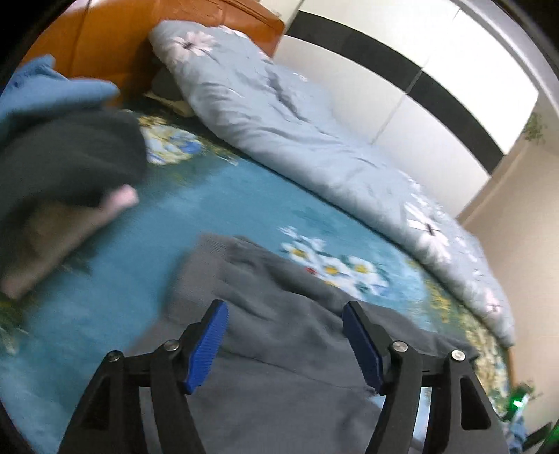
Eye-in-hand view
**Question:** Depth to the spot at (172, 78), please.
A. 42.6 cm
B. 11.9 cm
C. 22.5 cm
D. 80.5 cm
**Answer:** A

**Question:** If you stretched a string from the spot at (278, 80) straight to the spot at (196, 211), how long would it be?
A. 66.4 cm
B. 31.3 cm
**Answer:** A

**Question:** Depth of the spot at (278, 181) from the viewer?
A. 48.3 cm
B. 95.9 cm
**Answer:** A

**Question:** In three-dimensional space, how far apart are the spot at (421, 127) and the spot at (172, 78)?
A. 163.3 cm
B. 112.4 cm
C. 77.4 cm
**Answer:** A

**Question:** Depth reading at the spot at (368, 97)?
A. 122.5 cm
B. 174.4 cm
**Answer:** A

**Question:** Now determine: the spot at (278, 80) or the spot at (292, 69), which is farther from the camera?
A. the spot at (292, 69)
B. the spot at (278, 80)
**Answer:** A

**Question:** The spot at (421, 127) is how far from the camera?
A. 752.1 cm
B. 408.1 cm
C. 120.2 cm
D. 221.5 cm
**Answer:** C

